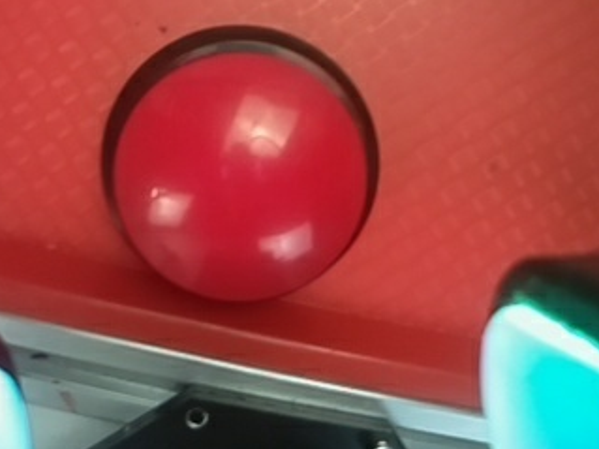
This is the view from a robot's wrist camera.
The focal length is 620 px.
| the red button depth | 16.6 centimetres |
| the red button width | 7.6 centimetres |
